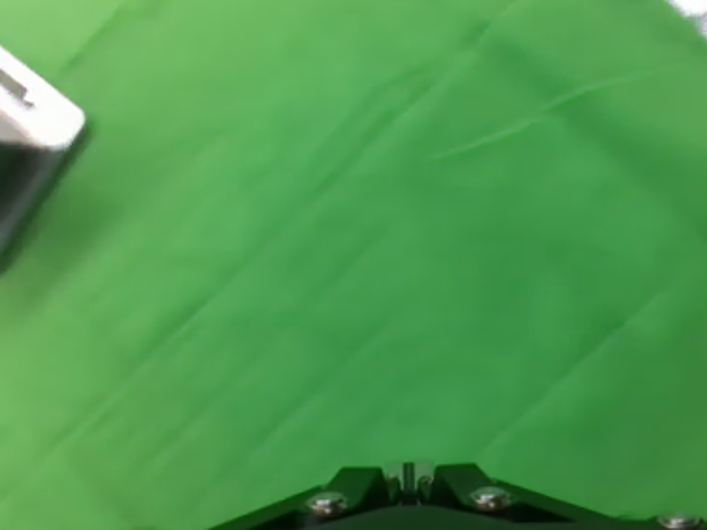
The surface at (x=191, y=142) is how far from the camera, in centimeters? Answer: 54 cm
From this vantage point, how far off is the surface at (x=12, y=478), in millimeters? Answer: 577 mm
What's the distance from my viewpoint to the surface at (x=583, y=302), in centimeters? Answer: 47 cm
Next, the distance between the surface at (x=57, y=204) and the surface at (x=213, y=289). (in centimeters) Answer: 12 cm
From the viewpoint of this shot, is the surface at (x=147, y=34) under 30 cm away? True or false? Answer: false
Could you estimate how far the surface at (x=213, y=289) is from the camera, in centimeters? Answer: 53 cm
